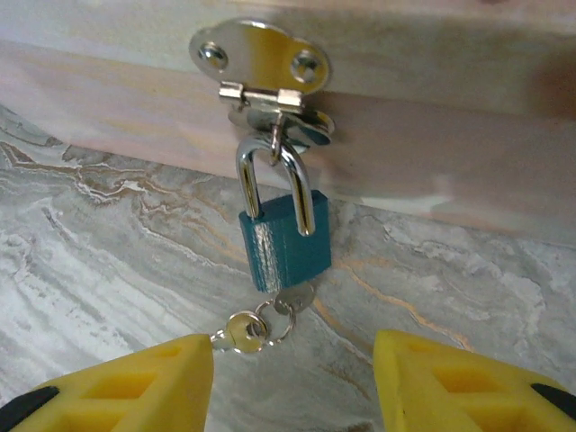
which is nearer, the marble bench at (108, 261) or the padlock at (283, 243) the padlock
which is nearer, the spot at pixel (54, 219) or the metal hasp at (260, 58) the metal hasp at (260, 58)
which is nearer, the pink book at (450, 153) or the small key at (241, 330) the pink book
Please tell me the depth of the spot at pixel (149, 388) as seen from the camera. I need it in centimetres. approximately 6.5 centimetres
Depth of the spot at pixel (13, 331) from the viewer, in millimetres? approximately 129 millimetres
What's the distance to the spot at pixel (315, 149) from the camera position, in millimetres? approximately 92 millimetres
